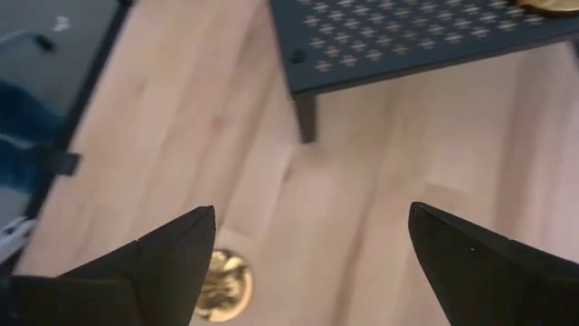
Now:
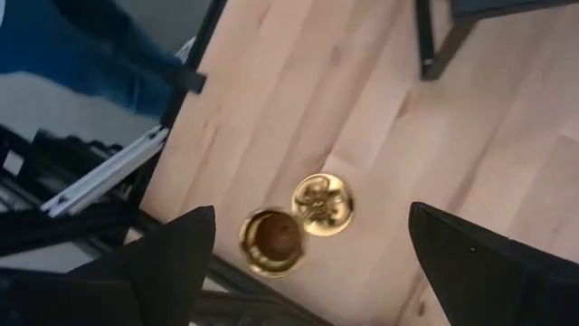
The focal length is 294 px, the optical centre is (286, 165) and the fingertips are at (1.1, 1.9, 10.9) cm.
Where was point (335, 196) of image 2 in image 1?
[226, 277]
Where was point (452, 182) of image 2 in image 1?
[345, 240]
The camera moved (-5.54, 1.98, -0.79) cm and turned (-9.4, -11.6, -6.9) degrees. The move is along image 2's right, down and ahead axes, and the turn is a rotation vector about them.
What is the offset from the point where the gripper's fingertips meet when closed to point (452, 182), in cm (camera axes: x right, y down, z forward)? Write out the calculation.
Match in image 1: (345, 240)
Lens distortion: small
Without the rotation = (345, 240) rotated by (9.4, 11.6, 6.9) degrees = (400, 203)
Parallax in x = 400 - 452 = -52 px
Pixels from centre = 400 - 286 = 114 px
Depth = (focal length · move right - pixels from centre · move ahead) / parallax = (294 · (-5.54) - 114 · (-0.79)) / (-52) = (-1628.76 - (-90.06)) / (-52) = -1538.7 / (-52) = 29.6 cm
Right of the camera ≈ 16.9 cm
Down from the camera ≈ 1.7 cm
From the fingertips = (right, down, depth) - fingertips = (16.9, 1.7, 29.6) - (1.1, 1.9, 10.9) = (15.8, -0.2, 18.7) cm
Between the fingers? no
